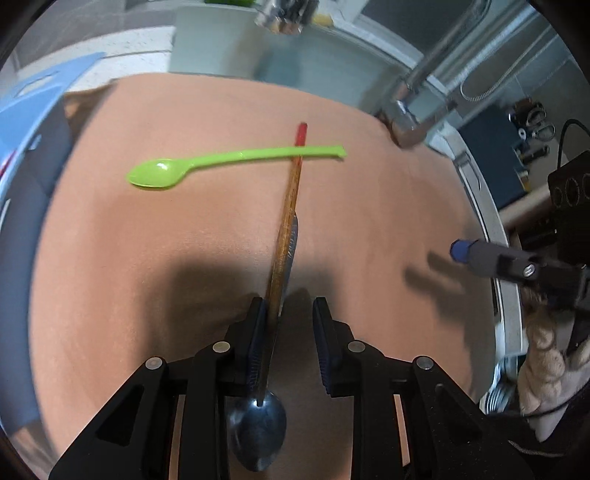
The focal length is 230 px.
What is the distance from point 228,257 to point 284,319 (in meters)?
0.051

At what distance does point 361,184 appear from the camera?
0.198 metres

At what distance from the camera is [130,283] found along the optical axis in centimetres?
10.7

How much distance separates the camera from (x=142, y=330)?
0.101 meters

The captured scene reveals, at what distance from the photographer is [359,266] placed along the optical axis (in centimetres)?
16.5

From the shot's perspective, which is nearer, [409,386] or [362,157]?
[409,386]

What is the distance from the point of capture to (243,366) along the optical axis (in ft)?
0.238

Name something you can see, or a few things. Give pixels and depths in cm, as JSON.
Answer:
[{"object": "green plastic spoon", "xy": [191, 167], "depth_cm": 14.1}, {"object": "wooden chopstick", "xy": [286, 222], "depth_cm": 15.2}, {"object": "brown mat", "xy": [184, 240], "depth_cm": 12.7}, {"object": "metal spoon", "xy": [257, 427], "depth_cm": 9.5}]

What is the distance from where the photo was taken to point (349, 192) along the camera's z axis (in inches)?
7.38

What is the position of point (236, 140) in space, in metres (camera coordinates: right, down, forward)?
(-0.045, -0.085, 0.166)

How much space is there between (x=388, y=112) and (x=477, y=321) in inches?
11.92

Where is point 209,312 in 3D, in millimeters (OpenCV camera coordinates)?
(-47, 38, 119)

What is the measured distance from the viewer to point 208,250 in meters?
0.130

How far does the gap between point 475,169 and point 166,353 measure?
665mm

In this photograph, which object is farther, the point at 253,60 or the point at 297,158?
the point at 253,60

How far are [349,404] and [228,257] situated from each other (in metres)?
0.129

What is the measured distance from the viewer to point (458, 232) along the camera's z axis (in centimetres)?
24.6

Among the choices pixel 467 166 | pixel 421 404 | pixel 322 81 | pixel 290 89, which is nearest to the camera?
pixel 421 404
